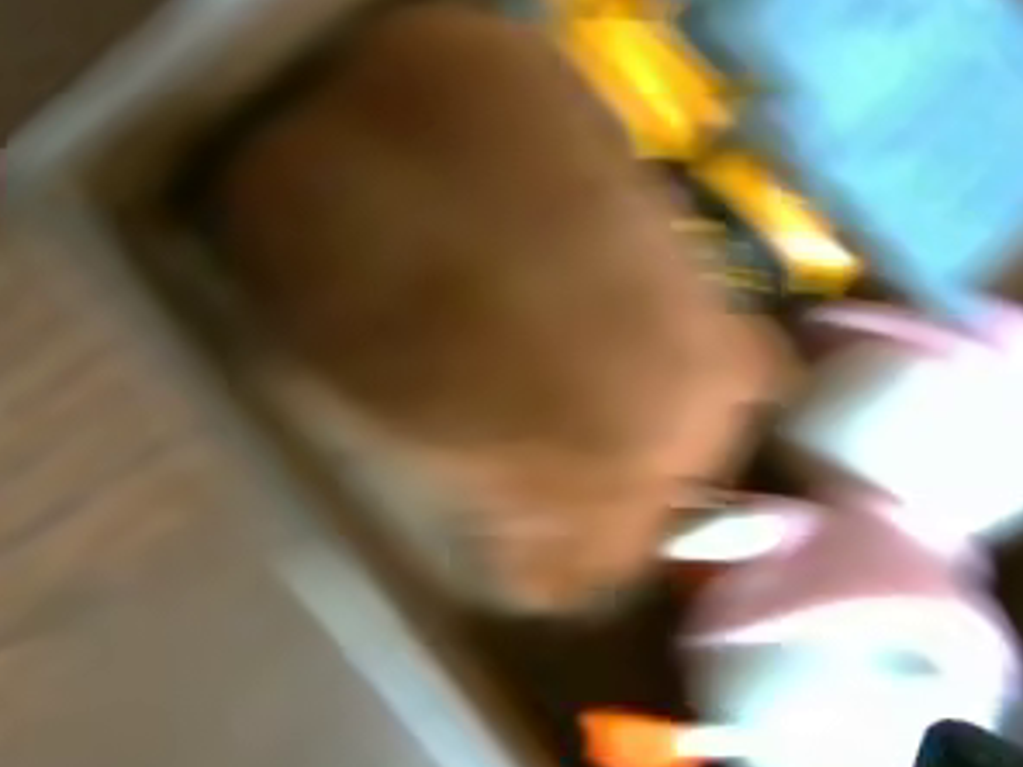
To fit around the brown plush toy near column 471, row 278, the fingers should spread 6.2 centimeters.
The longest side of the brown plush toy near column 471, row 278 is approximately 9.9 centimeters.
The brown plush toy near column 471, row 278 sits 18.0 centimeters from the camera.
